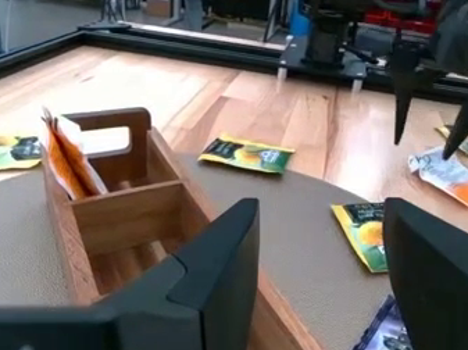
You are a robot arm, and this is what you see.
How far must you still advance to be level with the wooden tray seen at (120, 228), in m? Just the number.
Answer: 0.132
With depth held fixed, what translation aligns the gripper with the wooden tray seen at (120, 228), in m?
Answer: left: 0.105 / down: 0.081
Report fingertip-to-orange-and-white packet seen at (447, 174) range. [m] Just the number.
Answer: 0.357
